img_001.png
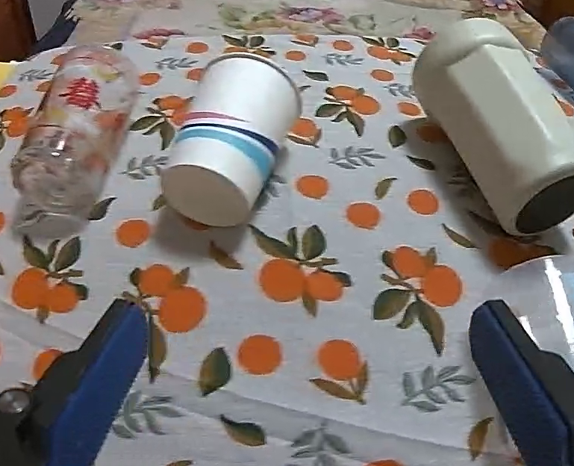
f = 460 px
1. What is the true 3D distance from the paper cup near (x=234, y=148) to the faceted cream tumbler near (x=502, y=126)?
roughly 150 mm
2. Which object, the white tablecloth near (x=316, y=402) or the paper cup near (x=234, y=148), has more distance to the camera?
the paper cup
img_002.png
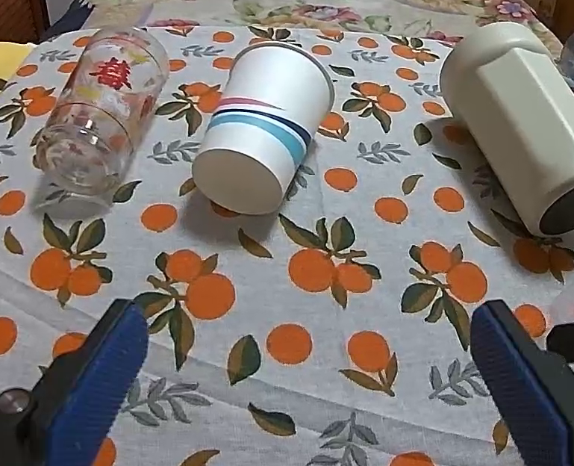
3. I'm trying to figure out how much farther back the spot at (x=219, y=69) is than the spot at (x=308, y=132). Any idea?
roughly 104 mm
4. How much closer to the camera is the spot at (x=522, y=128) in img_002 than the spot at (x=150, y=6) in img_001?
808 mm
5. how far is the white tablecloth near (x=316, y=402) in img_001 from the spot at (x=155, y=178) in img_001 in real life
roughly 170 mm
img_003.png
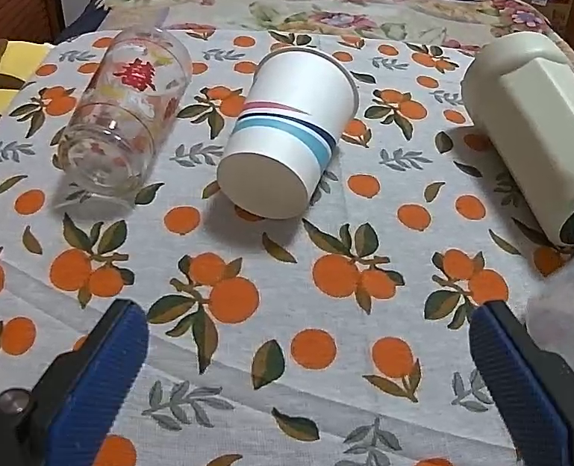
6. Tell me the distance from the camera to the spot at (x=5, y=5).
roughly 799 mm
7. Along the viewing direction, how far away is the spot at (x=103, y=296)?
roughly 214 mm
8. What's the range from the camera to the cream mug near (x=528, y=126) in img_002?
roughly 234 mm
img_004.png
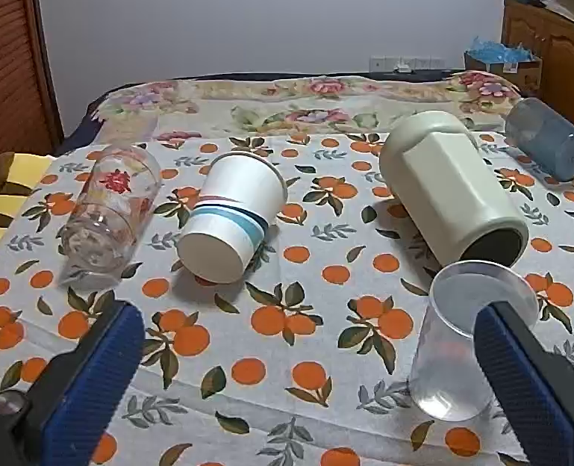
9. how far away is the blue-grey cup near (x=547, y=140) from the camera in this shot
roughly 433 mm
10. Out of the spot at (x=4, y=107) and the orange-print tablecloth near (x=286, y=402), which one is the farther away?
the spot at (x=4, y=107)
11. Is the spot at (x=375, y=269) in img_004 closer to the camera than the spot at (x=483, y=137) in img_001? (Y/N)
N
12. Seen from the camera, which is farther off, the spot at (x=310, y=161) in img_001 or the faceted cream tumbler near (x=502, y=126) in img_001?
the spot at (x=310, y=161) in img_001
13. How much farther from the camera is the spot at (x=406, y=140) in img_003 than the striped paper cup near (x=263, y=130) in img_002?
89 mm
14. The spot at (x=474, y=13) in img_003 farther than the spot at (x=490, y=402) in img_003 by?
roughly 1008 mm
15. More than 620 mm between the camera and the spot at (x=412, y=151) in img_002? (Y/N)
N
